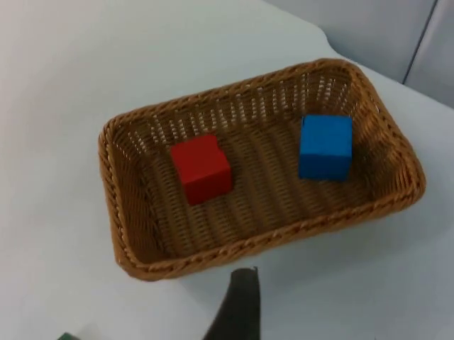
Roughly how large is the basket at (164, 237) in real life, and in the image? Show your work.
True size ≈ 29.1 cm
Edge pixels: (108, 206), (396, 126)
Size in pixels = √((396 − 108)² + (206 − 126)²) = 299 px
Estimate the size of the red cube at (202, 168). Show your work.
True size ≈ 6.5 cm
Edge pixels: (192, 139), (213, 197)
Size in pixels = √((213 − 192)² + (197 − 139)²) = 62 px
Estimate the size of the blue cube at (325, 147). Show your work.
True size ≈ 6.8 cm
Edge pixels: (324, 179), (327, 115)
Size in pixels = √((327 − 324)² + (179 − 115)²) = 64 px
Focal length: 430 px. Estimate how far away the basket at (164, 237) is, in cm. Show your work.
Distance = focal length × true size / size in pixels = 430 × 29.1 / 299 = 41.8 cm
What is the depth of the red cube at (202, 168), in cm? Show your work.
Distance = focal length × true size / size in pixels = 430 × 6.5 / 62 = 45.1 cm
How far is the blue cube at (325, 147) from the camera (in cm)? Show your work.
Distance = focal length × true size / size in pixels = 430 × 6.8 / 64 = 45.7 cm
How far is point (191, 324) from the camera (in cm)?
41.2
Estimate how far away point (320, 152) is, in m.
0.425
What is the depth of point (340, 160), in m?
0.428
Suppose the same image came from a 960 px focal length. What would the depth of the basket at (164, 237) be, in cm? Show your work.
Distance = focal length × true size / size in pixels = 960 × 29.1 / 299 = 93.4 cm
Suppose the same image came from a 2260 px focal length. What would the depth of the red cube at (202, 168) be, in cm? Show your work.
Distance = focal length × true size / size in pixels = 2260 × 6.5 / 62 = 236.9 cm
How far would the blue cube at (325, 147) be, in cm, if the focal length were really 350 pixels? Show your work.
Distance = focal length × true size / size in pixels = 350 × 6.8 / 64 = 37.2 cm
